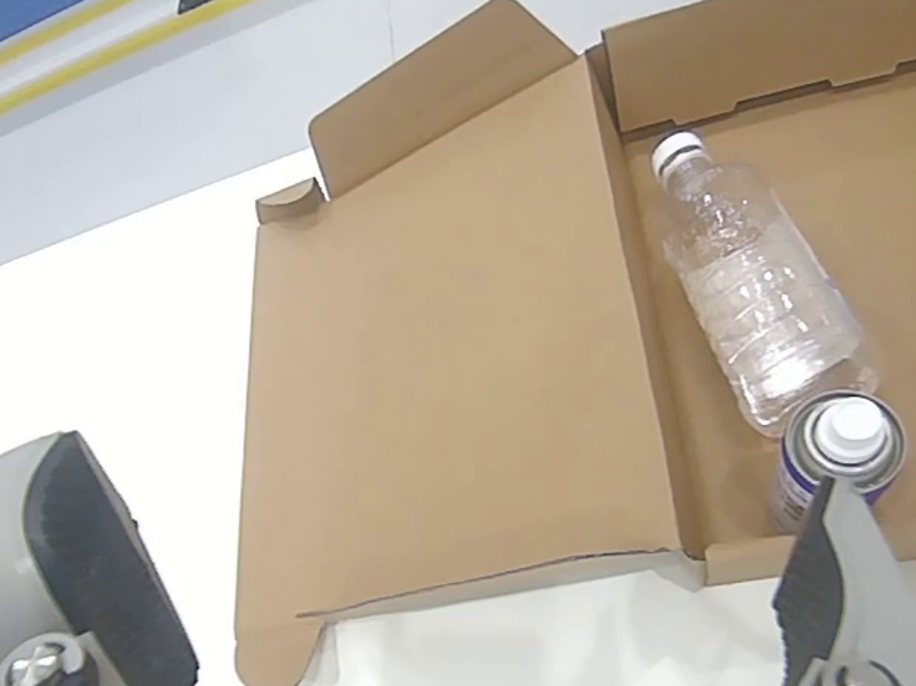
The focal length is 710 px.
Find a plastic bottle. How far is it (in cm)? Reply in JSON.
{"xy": [778, 322], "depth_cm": 33.7}
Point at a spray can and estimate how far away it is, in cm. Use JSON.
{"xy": [844, 435], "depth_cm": 26.0}
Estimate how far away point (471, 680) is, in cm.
37.8
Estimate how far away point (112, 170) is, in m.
1.991
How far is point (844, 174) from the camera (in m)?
0.411
